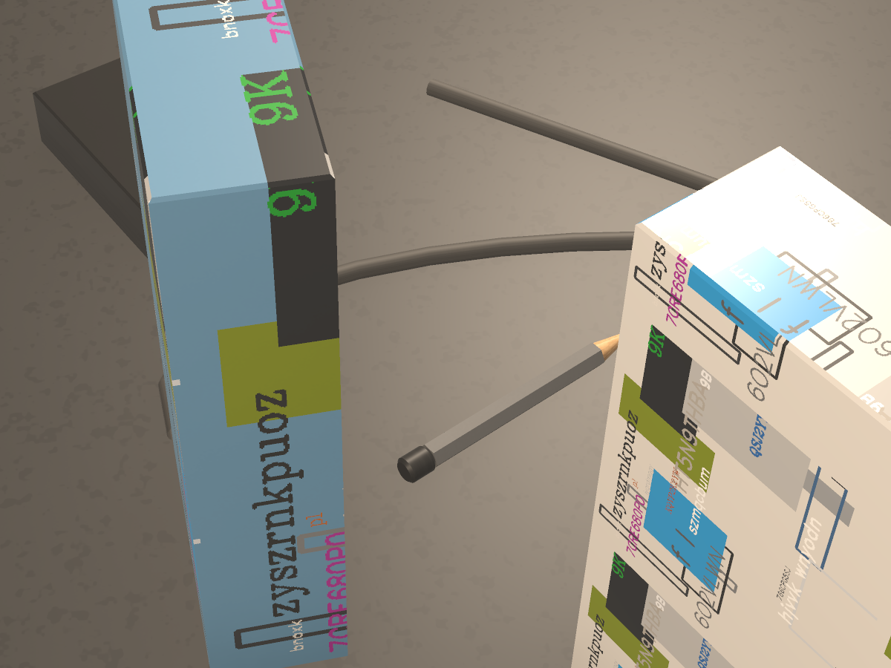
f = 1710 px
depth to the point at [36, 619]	47.0 cm
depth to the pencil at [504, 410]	51.7 cm
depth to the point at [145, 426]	51.9 cm
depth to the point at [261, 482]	40.2 cm
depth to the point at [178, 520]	49.5 cm
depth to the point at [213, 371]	37.1 cm
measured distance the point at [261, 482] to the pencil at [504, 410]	13.1 cm
